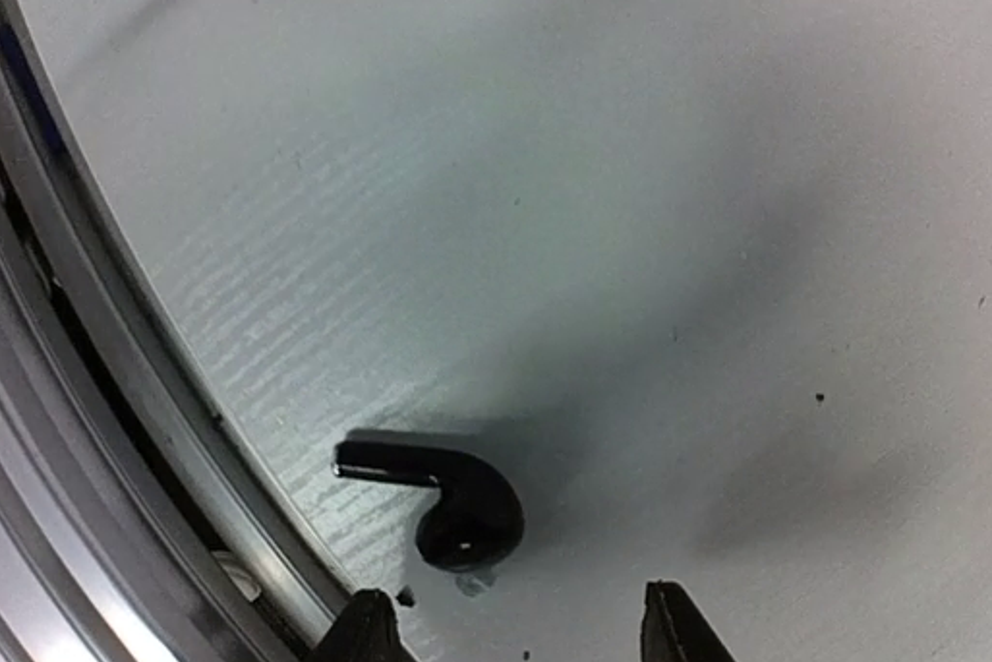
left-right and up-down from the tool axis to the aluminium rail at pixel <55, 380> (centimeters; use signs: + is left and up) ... [+9.2, +2.3]
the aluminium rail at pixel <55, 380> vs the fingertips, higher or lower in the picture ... higher
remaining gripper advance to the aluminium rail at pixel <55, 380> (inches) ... 1.2
